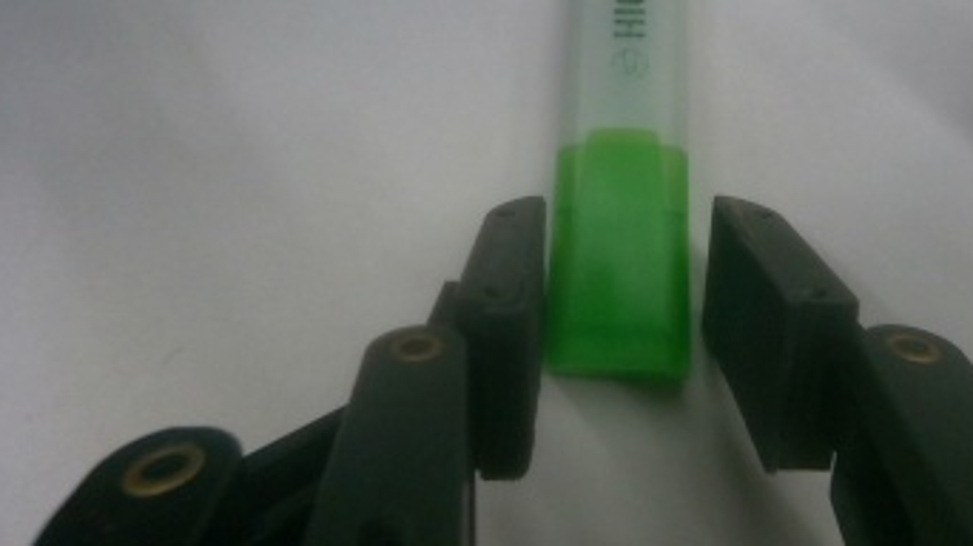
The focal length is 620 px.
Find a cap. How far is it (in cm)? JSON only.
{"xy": [624, 277], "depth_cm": 8.9}
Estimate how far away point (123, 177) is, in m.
0.130
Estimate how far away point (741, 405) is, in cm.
8.1
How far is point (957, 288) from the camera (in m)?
0.112
